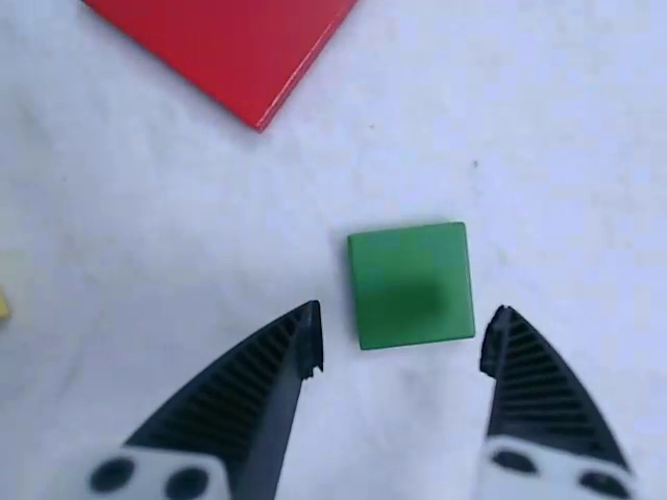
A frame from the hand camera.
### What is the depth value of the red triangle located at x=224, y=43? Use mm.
The depth is 135 mm.

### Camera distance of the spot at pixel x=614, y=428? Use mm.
154 mm from the camera.

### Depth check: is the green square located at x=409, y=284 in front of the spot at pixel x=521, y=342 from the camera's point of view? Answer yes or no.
no

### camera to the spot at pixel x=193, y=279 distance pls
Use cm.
Somewhere near 14.8 cm.

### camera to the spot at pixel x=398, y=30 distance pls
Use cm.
That's 14.0 cm.

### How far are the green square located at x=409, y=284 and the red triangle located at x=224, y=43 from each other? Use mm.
That's roughly 88 mm.

